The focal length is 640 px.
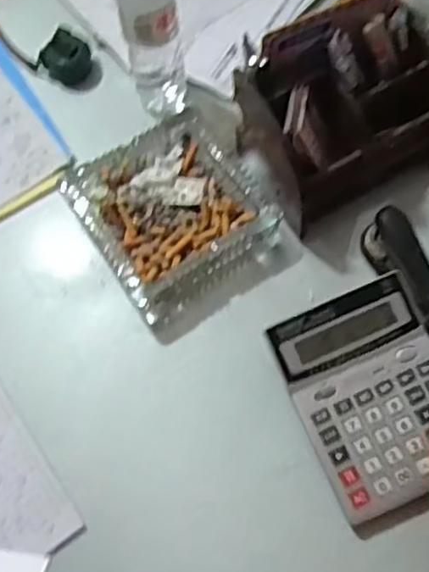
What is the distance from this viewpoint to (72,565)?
23.63 inches

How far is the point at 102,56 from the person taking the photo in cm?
81.1

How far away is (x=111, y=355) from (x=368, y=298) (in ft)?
0.869

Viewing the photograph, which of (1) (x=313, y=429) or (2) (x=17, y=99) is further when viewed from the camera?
(2) (x=17, y=99)

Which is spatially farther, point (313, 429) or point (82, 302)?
point (82, 302)

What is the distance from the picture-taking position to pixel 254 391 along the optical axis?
26.09 inches

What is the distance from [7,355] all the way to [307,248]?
0.333 m

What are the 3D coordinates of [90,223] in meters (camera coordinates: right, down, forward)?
(-0.132, -0.067, 0.691)

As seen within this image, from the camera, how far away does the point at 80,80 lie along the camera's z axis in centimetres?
79.8

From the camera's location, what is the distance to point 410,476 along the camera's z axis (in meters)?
0.580

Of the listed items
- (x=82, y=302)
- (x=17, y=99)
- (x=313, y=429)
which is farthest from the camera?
(x=17, y=99)

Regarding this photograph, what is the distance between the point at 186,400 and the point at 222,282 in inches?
5.14

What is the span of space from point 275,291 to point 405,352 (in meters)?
0.151

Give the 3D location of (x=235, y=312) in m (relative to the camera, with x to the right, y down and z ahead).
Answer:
(0.022, 0.028, 0.680)

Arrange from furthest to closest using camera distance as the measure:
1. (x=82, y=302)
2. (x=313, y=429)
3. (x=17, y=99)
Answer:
(x=17, y=99) > (x=82, y=302) > (x=313, y=429)

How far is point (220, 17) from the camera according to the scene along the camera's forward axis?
0.800 m

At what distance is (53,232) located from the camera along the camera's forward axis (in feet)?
2.267

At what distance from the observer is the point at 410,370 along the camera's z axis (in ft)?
1.993

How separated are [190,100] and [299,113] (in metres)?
0.212

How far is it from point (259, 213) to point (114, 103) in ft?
0.828

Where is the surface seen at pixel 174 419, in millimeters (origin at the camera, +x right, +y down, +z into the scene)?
(-41, 136, 659)

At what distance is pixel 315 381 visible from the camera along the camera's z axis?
609 millimetres
